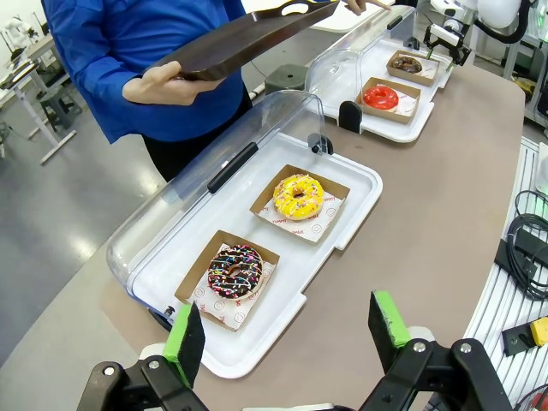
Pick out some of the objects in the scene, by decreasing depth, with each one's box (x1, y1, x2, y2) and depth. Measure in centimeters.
1. black stool: [39, 86, 82, 131]; 253.0 cm
2. brown chocolate donut: [391, 57, 422, 74]; 76.5 cm
3. cardboard box: [386, 51, 439, 86]; 74.2 cm
4. cardboard box: [356, 77, 421, 124]; 70.1 cm
5. red donut: [363, 86, 399, 110]; 68.6 cm
6. white tray with clear lid: [305, 6, 452, 143]; 67.2 cm
7. yellow donut: [273, 175, 324, 220]; 57.2 cm
8. black cable: [506, 190, 548, 301]; 53.7 cm
9. cardboard box: [175, 230, 280, 331]; 50.1 cm
10. chocolate sprinkle donut: [208, 245, 263, 300]; 49.3 cm
11. white tray with clear lid: [107, 92, 383, 378]; 37.3 cm

